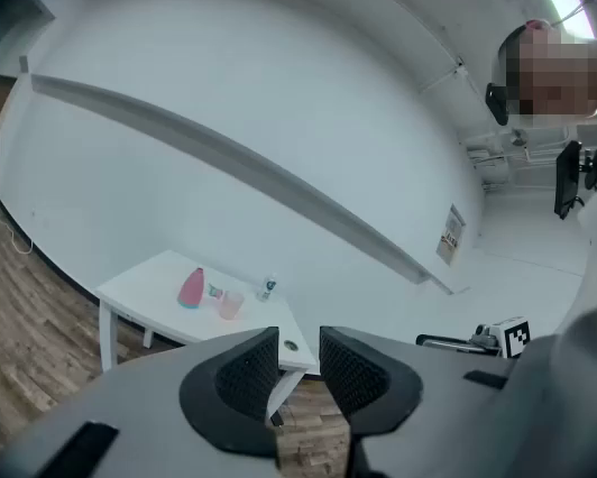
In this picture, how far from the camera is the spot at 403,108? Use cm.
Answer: 111.6
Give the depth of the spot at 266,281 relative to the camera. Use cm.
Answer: 92.3
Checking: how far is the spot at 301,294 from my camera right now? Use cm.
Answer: 122.7
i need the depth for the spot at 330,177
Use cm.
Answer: 102.3
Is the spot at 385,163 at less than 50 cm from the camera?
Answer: no
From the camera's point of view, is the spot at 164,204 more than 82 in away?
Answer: no
